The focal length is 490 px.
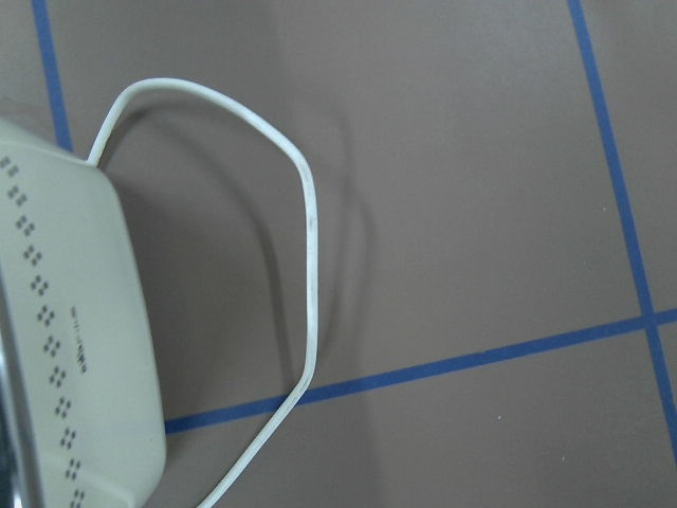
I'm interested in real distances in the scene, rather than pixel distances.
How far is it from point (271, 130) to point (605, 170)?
0.257m

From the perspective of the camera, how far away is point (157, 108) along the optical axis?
0.358 m

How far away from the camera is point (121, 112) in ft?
1.166

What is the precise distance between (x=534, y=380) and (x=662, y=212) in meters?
0.164

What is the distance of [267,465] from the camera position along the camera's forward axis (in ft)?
1.163

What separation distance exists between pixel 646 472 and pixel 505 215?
0.224 meters

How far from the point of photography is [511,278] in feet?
1.213

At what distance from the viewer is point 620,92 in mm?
380

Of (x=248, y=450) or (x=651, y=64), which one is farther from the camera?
(x=651, y=64)

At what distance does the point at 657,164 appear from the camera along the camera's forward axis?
0.380m

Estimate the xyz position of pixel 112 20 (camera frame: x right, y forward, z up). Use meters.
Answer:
(-0.166, 0.359, 0.173)

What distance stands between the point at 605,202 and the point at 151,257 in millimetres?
343

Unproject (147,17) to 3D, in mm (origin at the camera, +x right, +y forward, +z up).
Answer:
(-141, 361, 176)

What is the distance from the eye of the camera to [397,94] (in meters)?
0.370

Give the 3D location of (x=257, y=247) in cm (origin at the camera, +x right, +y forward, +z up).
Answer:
(-5.9, 35.9, 0.7)

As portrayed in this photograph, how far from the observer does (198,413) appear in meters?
0.352

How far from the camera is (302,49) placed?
367 mm

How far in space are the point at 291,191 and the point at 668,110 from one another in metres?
0.300

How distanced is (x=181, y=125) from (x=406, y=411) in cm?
26.7

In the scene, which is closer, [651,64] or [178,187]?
[178,187]
